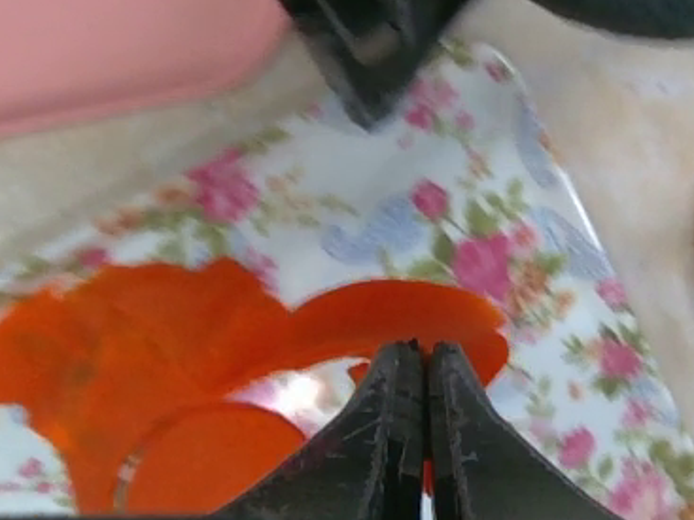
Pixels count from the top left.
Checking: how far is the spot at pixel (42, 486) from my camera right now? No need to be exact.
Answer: 27 centimeters
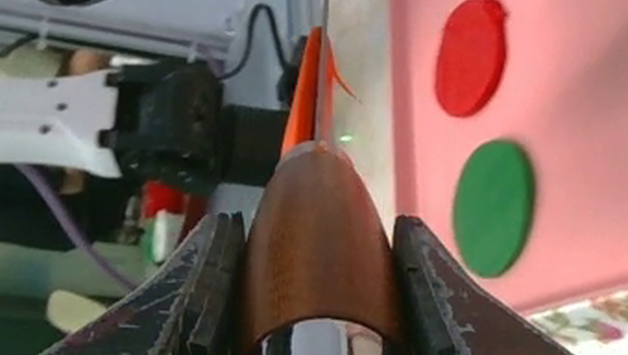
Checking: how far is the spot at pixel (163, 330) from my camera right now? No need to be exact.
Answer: 9 centimeters
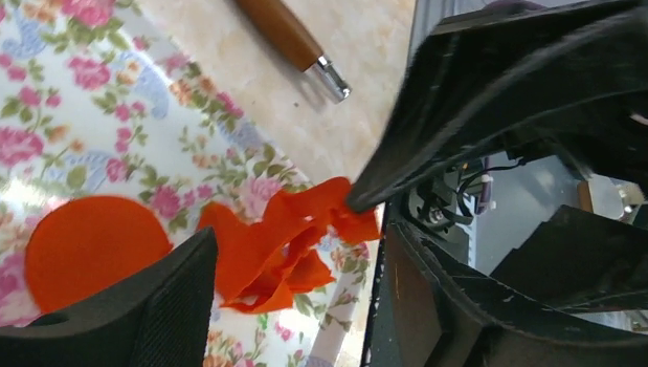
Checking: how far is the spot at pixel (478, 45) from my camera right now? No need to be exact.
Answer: 16 centimeters
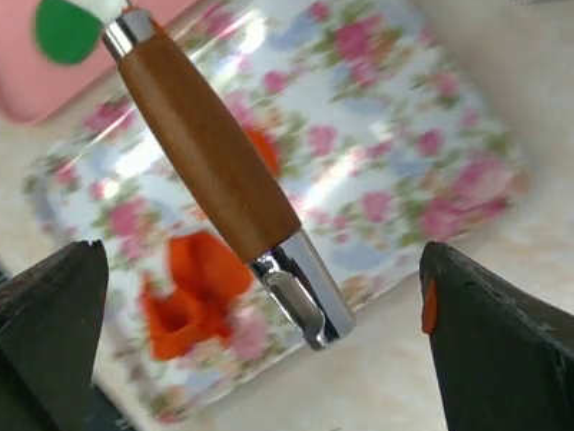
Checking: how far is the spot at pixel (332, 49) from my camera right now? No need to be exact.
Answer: 39 centimeters
